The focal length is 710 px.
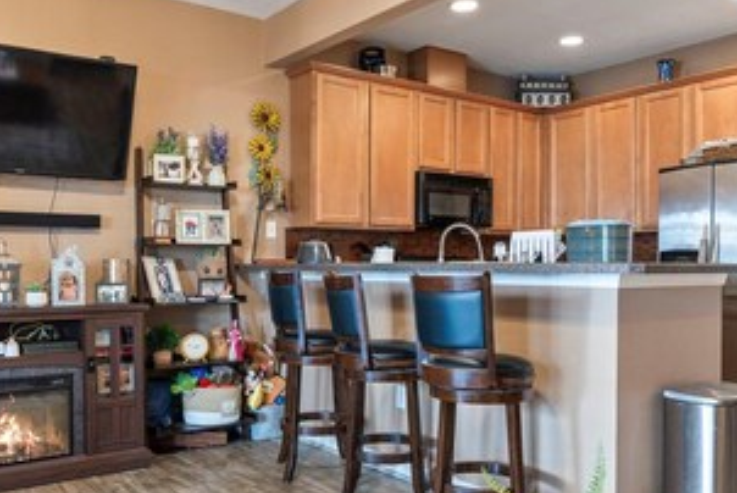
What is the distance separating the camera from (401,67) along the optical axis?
5874 millimetres

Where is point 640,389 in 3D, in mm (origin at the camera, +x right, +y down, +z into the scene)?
(1079, 568, 2812)

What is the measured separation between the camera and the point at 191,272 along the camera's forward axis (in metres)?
4.70

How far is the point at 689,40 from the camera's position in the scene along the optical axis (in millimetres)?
5541

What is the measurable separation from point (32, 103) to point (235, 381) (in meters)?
2.02

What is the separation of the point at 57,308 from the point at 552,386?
2.54m

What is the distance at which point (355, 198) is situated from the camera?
5.16 m

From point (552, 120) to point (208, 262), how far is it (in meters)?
3.47

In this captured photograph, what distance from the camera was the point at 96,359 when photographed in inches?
152

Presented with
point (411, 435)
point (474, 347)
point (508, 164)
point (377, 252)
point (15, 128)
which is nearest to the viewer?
point (474, 347)

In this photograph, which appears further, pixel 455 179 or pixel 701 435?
pixel 455 179

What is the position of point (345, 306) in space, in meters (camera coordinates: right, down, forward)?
(-0.11, 0.29, 3.40)

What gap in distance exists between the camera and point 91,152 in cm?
423

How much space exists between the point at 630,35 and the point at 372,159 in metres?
2.18

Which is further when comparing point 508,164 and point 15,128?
point 508,164

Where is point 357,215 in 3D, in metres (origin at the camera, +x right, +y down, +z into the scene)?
(-0.08, -0.22, 5.18)

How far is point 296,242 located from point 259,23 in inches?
62.0

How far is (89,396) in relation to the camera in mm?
3822

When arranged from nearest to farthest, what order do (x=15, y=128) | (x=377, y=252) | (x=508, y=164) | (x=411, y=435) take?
(x=411, y=435)
(x=15, y=128)
(x=377, y=252)
(x=508, y=164)

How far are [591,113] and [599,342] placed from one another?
12.4ft

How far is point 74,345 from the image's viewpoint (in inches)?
152

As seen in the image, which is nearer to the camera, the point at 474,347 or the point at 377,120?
the point at 474,347

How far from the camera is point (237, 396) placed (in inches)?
176
